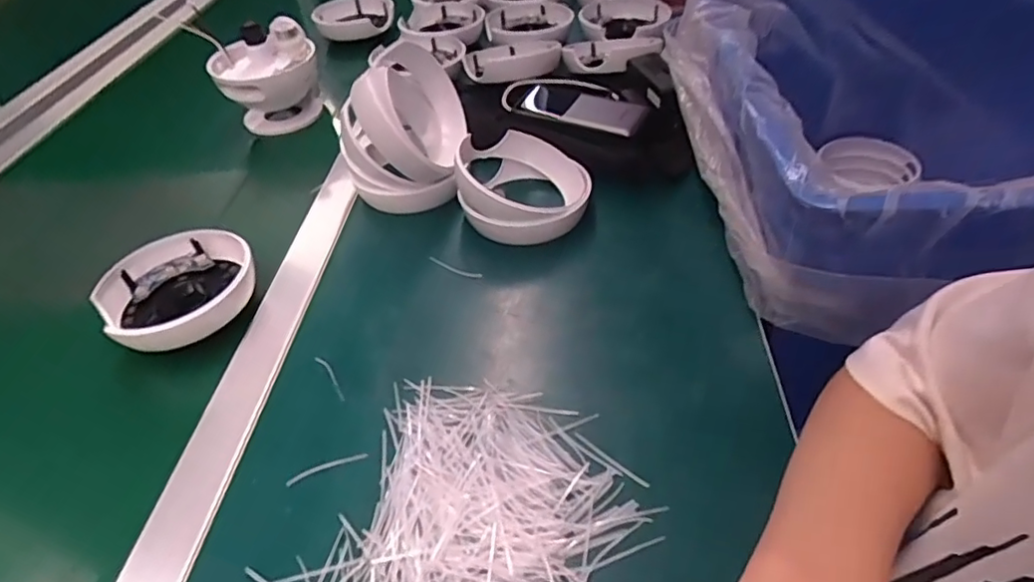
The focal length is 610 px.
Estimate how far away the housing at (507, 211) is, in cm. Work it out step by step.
Edges: (457, 187), (592, 187)
Real span parallel to the image plane ≈ 11.8 cm
Span in the image = 592 - 457 = 135 px
Distance from the camera = focal length * real span / span in the image = 610 * 11.8 / 135 = 53.3 cm
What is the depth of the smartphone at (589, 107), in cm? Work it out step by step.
Edges: (522, 96), (642, 122)
Real span parallel to the image plane ≈ 11.7 cm
Span in the image = sqrt((642 - 522)^2 + (122 - 96)^2) = 123 px
Distance from the camera = focal length * real span / span in the image = 610 * 11.7 / 123 = 58.0 cm
